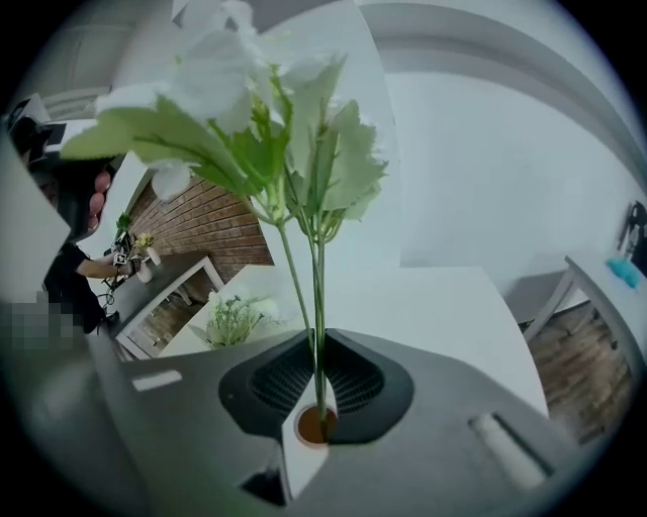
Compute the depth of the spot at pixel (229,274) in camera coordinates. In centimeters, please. 95.2
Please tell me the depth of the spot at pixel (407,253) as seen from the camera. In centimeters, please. 53.2
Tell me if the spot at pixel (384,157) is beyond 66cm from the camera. no
